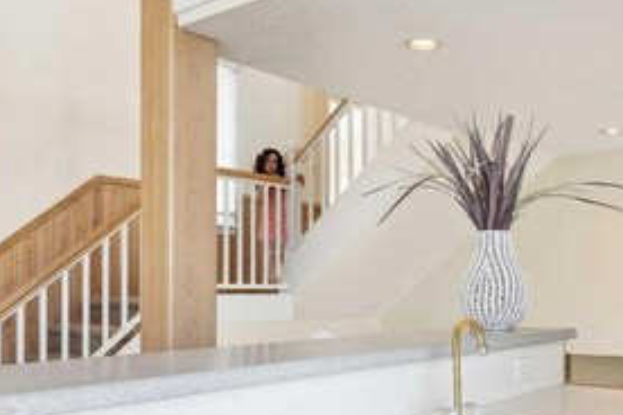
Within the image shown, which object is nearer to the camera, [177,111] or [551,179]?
[177,111]

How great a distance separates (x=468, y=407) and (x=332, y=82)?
187cm

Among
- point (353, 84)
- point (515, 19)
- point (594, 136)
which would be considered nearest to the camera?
point (515, 19)

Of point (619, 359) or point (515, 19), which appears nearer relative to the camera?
point (515, 19)

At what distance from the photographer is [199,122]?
2594 mm

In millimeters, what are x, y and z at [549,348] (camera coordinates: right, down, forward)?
(837, 493, 2500)

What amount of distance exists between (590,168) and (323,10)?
3225 mm

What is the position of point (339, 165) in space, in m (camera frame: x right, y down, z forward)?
(0.23, -0.29, 5.65)

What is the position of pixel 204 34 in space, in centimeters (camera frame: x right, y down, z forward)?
(-35, -56, 264)

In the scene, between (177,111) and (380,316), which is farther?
(380,316)

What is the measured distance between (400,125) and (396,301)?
5.66 feet

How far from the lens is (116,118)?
5523mm

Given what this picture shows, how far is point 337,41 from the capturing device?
2721 millimetres

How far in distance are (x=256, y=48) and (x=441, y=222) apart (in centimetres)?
290

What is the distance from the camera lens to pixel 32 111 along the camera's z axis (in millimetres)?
5074

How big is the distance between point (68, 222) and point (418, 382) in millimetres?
3851

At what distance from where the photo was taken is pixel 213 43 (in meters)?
2.70

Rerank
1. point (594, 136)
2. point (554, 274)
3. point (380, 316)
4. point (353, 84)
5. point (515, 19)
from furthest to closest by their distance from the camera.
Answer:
point (380, 316)
point (554, 274)
point (594, 136)
point (353, 84)
point (515, 19)

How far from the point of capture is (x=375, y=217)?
4979mm

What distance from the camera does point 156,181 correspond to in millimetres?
2546

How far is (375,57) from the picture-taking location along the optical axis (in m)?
2.89

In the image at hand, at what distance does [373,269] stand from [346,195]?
2.22ft

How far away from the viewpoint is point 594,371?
4.90 m
